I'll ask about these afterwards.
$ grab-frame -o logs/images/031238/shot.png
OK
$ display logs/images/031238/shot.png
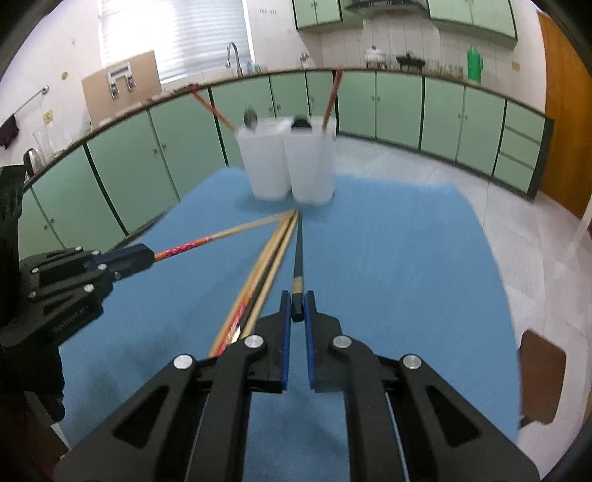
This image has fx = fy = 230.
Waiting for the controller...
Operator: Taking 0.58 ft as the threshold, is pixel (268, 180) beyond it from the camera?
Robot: Yep.
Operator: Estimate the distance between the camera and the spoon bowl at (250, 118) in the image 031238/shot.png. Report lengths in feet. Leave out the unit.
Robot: 1.1
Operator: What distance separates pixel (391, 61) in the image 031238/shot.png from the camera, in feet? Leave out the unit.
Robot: 5.5
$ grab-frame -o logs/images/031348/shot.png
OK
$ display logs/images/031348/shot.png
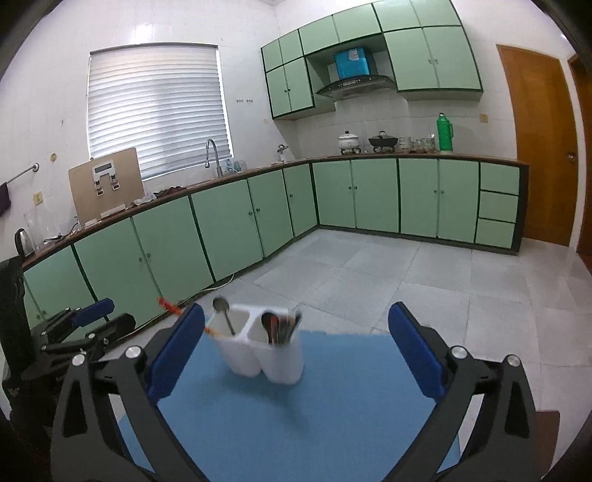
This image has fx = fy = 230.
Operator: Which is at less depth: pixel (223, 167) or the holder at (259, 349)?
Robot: holder at (259, 349)
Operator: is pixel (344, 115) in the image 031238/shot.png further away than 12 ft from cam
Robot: Nope.
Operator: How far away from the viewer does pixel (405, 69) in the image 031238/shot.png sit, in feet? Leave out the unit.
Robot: 4.9
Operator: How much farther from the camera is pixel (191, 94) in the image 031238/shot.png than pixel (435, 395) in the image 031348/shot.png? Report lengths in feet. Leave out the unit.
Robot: 3.4
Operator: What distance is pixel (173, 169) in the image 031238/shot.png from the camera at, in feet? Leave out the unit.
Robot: 4.2
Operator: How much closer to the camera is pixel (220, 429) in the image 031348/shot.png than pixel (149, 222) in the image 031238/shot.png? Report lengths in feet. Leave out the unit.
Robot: 3.4
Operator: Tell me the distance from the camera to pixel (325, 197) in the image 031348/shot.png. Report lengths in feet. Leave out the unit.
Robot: 7.7
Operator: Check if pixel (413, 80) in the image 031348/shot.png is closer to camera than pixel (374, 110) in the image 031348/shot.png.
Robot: Yep.
